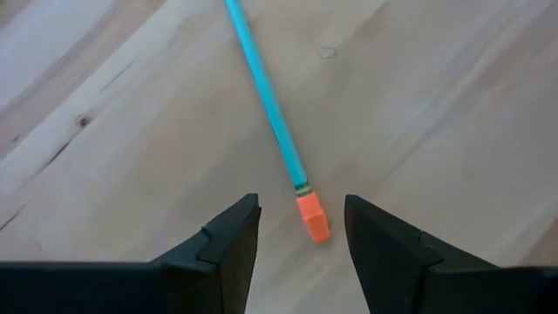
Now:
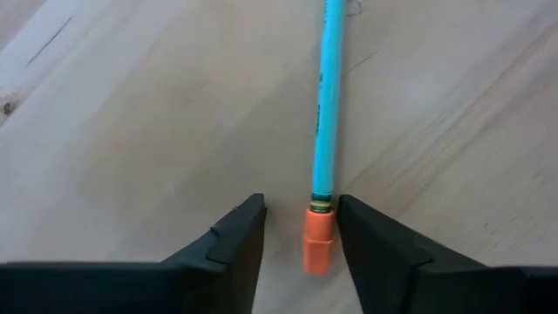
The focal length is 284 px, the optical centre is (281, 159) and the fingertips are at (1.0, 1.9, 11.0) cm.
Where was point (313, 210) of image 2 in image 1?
[303, 195]
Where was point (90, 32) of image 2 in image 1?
[147, 69]
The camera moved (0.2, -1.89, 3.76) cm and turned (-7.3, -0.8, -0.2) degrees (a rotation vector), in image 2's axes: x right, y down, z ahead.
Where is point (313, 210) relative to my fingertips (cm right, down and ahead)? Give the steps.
In image 1: (303, 195)
Lens distortion: small
Corrected for the turn = (303, 195) rotated by (7.3, 0.8, 0.2) degrees = (307, 159)
Parallax in y = 159 - 210 = -51 px
Pixels from centre = 159 - 159 = 0 px
Depth = (focal length · move down - pixels from centre · move ahead) / parallax = (284 · (-1.89) - 0 · 3.76) / (-51) = (-536.76 - 0) / (-51) = -536.76 / (-51) = 10.5 cm
Right of the camera = (x - centre x) · depth / focal length = (313 - 281) · 10.5 / 284 = 1.2 cm
Down from the camera = (y - centre y) · depth / focal length = (210 - 159) · 10.5 / 284 = 1.9 cm
From the fingertips = (right, down, depth) - fingertips = (1.2, 1.9, 10.5) - (1.0, 1.9, 11.0) = (0.2, 0.0, -0.5) cm
Would closing now pinch that exact spot? yes
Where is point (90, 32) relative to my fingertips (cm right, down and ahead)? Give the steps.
In image 1: (147, 69)
Lens distortion: small
Corrected for the turn = (147, 69) rotated by (7.3, 0.8, 0.2) degrees = (146, 28)
Parallax in x = 146 - 90 = 56 px
Pixels from centre = 146 - 281 = -135 px
Depth = (focal length · move right - pixels from centre · move ahead) / parallax = (284 · 0.2 - (-135) · 3.76) / 56 = (56.8 - (-507.6)) / 56 = 564.4 / 56 = 10.1 cm
Right of the camera = (x - centre x) · depth / focal length = (90 - 281) · 10.1 / 284 = -6.8 cm
Down from the camera = (y - centre y) · depth / focal length = (32 - 159) · 10.1 / 284 = -4.5 cm
From the fingertips = (right, down, depth) - fingertips = (-6.8, -4.5, 10.1) - (1.0, 1.9, 11.0) = (-7.8, -6.4, -0.9) cm
Would closing now pinch that exact spot? no
